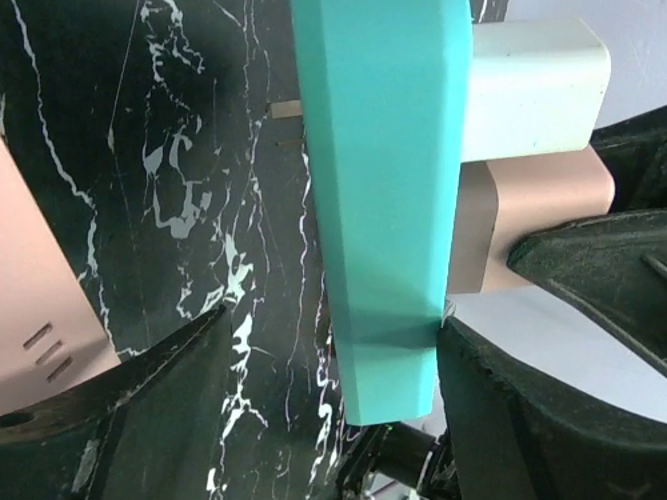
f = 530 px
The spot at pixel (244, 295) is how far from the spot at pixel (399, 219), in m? 0.153 m
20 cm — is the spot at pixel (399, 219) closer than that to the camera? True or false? true
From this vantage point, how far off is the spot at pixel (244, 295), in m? 0.253 m
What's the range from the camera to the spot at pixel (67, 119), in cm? 14.3 cm
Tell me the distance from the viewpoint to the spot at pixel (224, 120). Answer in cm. 20.3 cm
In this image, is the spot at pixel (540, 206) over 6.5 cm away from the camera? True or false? true
